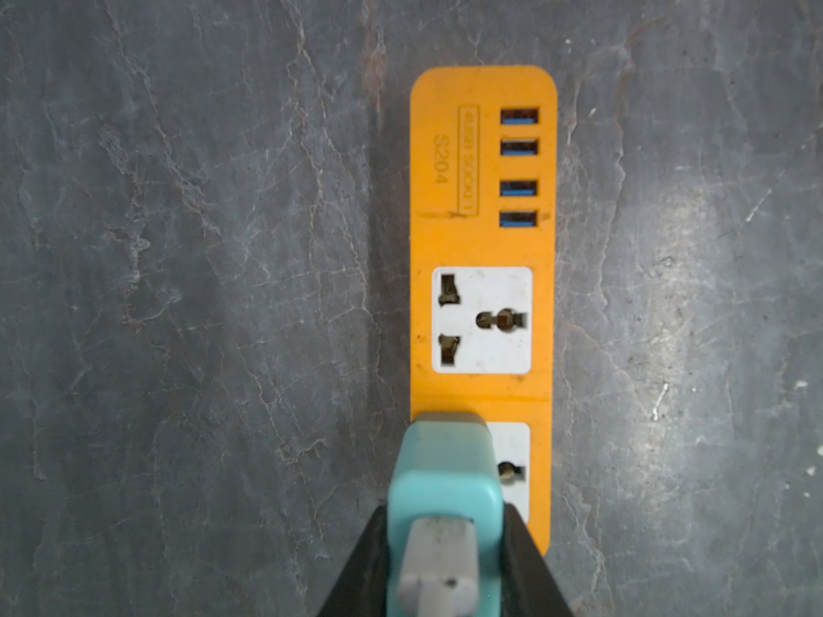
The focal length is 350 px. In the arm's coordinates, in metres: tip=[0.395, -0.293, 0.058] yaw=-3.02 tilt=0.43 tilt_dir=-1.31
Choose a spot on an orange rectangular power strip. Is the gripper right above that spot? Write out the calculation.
Orange rectangular power strip: at (482, 112)
Spot straight below the gripper: (450, 439)
Gap right in the picture ≈ 0.012 m
Gap up in the picture ≈ 0.114 m
Picture right, in the arm's axes = (cos(yaw), sin(yaw)) = (cos(-3.02), sin(-3.02)) = (-0.993, -0.121)
Picture up, in the arm's axes = (-sin(yaw), cos(yaw)) = (0.121, -0.993)
Move = gap right · picture right + gap up · picture up = 0.012 · (-0.993, -0.121) + 0.114 · (0.121, -0.993) = (0.002, -0.115) m
New position = tip + move = (0.395, -0.293) + (0.002, -0.115) = (0.397, -0.408) m
Distance to move = √(0.002² + (-0.115)²) = 0.115 m
Lined up (within 0.02 m)? 0.115 ≥ 0.02, so no
